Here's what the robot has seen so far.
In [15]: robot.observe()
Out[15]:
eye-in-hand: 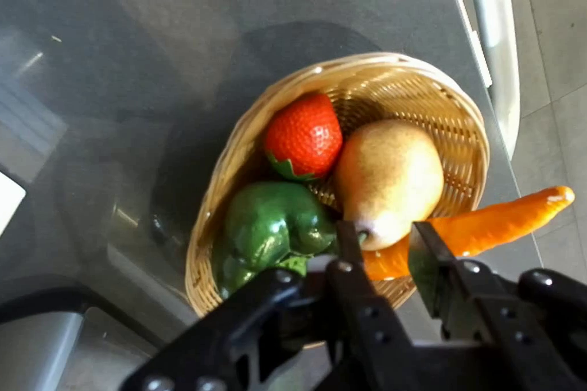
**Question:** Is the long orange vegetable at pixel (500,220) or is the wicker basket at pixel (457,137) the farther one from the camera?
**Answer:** the wicker basket

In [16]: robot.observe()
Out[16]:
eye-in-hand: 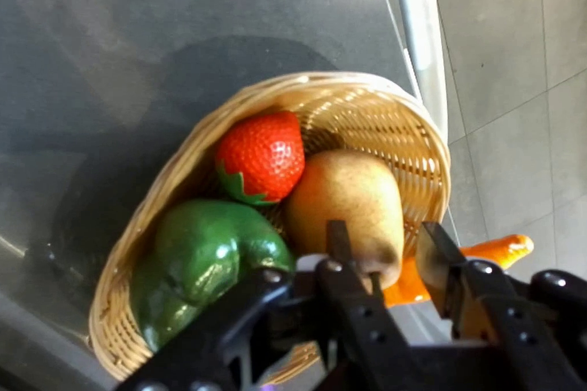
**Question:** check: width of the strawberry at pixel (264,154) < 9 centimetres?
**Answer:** yes

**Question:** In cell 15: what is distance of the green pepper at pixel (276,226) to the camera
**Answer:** 20.7 centimetres

